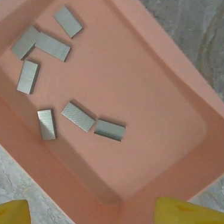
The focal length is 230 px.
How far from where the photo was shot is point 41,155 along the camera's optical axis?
0.184 m

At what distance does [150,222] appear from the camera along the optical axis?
0.545 ft

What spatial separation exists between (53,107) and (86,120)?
3.1cm

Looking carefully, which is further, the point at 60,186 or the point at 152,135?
the point at 152,135

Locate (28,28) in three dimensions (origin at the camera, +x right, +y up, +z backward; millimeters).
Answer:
(-67, 67, -184)

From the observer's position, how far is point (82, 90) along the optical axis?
19.3cm

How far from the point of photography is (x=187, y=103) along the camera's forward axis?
19.5cm

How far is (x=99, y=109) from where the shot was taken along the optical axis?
19.6cm

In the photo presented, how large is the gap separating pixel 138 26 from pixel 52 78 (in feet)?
0.256

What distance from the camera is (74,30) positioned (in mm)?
181

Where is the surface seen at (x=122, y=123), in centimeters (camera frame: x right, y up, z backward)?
(0.9, -1.0, -19.7)

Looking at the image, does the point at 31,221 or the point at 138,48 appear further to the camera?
the point at 31,221

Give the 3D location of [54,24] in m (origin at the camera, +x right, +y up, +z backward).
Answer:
(-0.046, 0.070, -0.185)

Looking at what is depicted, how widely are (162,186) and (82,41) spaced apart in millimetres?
133

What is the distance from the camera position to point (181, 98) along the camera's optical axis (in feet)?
0.636

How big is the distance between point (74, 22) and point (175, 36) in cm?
7.9

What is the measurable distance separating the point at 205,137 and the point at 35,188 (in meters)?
0.155

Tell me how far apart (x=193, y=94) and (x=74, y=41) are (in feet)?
0.335

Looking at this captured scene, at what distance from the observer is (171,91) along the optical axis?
193 mm

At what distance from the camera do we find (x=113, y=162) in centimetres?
20.2
